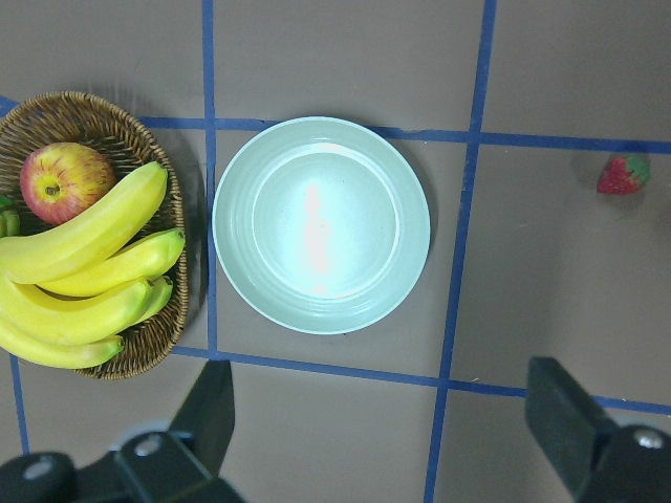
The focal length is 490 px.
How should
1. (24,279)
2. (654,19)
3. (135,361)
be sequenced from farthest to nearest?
(135,361) > (24,279) > (654,19)

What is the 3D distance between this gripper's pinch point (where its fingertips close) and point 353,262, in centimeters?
29.6

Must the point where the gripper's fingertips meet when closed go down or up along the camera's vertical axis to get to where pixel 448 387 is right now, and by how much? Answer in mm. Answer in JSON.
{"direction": "down", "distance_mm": 96}

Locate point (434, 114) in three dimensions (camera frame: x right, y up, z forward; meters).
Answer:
(0.078, 0.116, 0.419)

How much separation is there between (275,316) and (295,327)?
21 mm

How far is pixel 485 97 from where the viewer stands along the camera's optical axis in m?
0.41

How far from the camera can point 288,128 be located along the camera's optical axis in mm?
418

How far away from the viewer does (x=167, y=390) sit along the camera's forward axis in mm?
532

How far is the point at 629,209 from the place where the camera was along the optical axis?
1.361 ft

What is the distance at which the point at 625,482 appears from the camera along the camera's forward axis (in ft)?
0.27

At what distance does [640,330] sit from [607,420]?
39.1 centimetres

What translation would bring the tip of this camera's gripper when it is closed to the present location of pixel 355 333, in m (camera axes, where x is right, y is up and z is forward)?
(0.001, -0.043, 0.322)

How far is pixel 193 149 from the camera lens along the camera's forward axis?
45.8 centimetres

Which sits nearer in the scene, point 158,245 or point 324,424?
point 158,245

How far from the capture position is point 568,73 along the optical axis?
395 mm

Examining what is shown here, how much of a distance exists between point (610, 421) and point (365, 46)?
0.37m

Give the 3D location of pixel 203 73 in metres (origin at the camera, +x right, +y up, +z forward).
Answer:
(-0.125, 0.158, 0.439)

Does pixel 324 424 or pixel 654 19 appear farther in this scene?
pixel 324 424

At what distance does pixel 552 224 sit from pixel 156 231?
1.184ft

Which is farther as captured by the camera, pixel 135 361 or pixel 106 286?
pixel 135 361

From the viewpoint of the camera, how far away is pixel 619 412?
0.46 meters

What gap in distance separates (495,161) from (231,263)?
0.830 feet

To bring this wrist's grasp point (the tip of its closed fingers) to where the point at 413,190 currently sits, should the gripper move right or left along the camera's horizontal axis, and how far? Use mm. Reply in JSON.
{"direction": "right", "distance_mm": 49}

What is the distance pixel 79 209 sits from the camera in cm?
41.3

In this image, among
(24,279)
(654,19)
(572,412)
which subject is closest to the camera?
(572,412)

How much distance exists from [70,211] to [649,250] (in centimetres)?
49.5

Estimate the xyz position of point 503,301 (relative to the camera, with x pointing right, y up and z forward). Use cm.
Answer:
(14.7, -4.7, 45.1)
